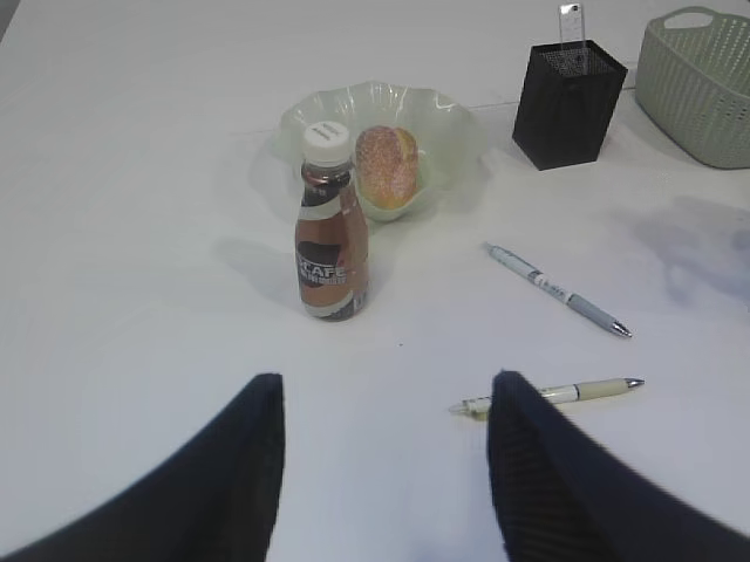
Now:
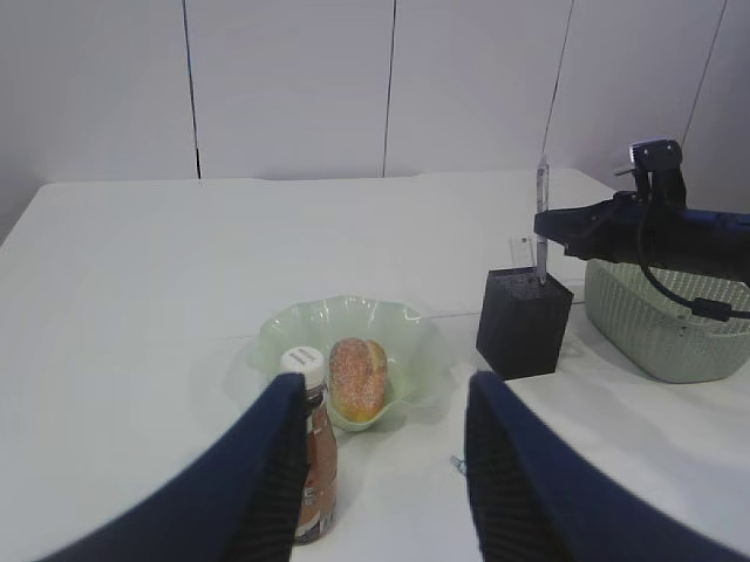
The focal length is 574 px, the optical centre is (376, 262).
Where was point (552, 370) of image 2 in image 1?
[593, 158]
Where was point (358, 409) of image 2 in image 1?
[387, 198]
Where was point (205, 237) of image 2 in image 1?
[215, 24]
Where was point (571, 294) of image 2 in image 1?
[624, 70]
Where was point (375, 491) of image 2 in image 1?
[406, 274]
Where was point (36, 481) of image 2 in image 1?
[74, 266]
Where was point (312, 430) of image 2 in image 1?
[340, 210]
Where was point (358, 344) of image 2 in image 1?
[385, 132]
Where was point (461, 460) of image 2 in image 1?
[492, 246]
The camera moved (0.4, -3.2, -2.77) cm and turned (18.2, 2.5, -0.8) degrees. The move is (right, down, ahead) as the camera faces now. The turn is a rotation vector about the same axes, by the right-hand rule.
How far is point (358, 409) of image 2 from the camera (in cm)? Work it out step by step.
In image 1: (387, 198)
Lens distortion: small
Without the rotation = (387, 198) rotated by (-18.2, -2.5, 0.8) degrees = (361, 382)
Disparity in y = 382 − 409 = -27 px
Pixels from centre = 382 − 262 = 120 px
Depth = (focal length × move down − pixels from centre × move ahead) / disparity = (574 × (-3.2) − 120 × (-2.77)) / (-27) = (-1836.8 − (-332.4)) / (-27) = -1504.4 / (-27) = 55.7 cm
